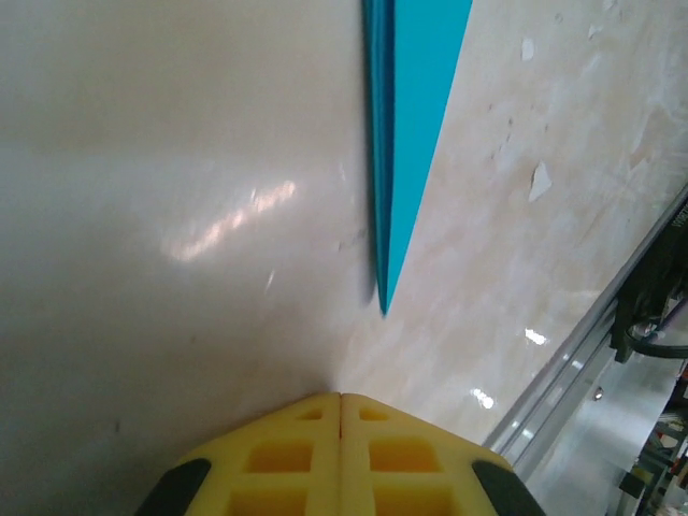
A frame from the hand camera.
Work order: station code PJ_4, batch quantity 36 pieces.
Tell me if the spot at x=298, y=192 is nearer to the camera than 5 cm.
nope
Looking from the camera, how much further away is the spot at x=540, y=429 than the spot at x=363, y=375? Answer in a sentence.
In this image, the spot at x=540, y=429 is behind the spot at x=363, y=375 by roughly 11.5 cm.
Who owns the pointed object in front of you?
I can't tell from the photo.
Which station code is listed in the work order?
The station code listed is PJ_4.
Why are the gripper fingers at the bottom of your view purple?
They aren't purple; the gripper fingers are yellow with dark parts at the sides.
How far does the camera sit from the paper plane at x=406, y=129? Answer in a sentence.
Looking through the camera, the paper plane at x=406, y=129 is about 7.7 cm away.
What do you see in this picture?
I see a blue, pointed, folded object on a shiny, pale, marked surface, with my gripper at the bottom and a metal rail and some equipment at the right.
